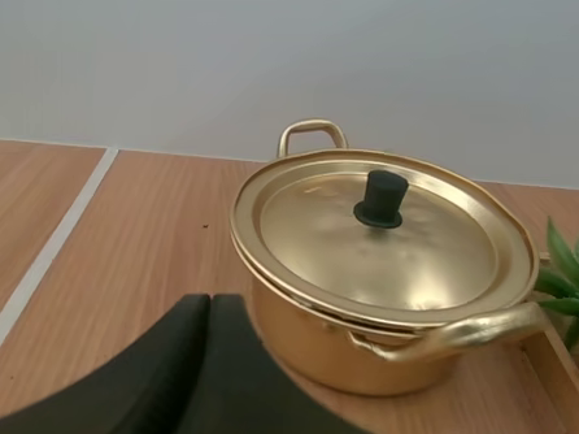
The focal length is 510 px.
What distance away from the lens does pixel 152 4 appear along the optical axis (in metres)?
0.41

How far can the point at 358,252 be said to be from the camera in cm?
26.4

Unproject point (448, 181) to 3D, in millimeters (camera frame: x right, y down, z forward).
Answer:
(106, -24, 340)

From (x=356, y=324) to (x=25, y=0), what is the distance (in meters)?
0.39

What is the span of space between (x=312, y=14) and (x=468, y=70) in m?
0.15

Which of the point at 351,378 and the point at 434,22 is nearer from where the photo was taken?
the point at 351,378

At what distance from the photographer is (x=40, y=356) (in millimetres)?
276

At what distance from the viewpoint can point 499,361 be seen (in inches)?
12.25

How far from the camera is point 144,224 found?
390 mm

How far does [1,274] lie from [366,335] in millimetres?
245

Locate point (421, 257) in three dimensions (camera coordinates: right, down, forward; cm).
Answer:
(6.8, 2.1, 26.5)

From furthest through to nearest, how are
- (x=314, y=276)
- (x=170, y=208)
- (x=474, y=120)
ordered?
(x=474, y=120), (x=170, y=208), (x=314, y=276)

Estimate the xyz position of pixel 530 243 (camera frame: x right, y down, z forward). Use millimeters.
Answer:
(132, 14, 282)

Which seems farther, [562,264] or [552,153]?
[552,153]

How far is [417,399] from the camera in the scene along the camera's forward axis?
282 mm

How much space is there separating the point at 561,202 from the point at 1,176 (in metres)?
0.52

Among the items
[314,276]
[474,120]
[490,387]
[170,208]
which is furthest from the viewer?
[474,120]

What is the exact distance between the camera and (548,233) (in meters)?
0.32

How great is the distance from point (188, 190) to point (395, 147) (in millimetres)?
201

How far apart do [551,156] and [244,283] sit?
33.7 cm

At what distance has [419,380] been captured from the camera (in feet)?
0.88

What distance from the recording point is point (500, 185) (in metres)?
0.51
